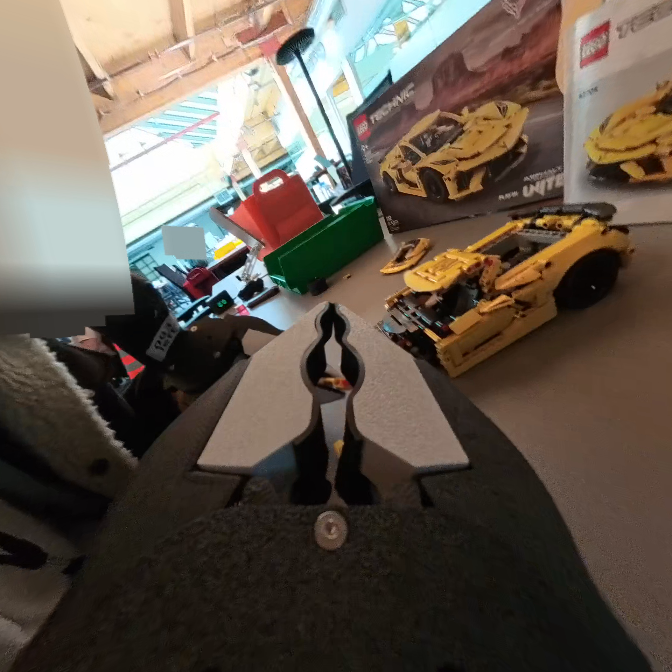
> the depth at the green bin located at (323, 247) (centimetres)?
Its depth is about 66.1 centimetres.
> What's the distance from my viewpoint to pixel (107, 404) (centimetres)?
It's 28.0 centimetres away.
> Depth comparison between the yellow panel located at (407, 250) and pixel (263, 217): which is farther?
Probably pixel (263, 217).
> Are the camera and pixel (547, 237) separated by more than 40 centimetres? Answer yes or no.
no
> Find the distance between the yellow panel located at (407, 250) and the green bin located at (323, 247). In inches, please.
The distance is about 8.4 inches.
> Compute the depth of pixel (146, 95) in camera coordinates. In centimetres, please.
Its depth is about 409.1 centimetres.
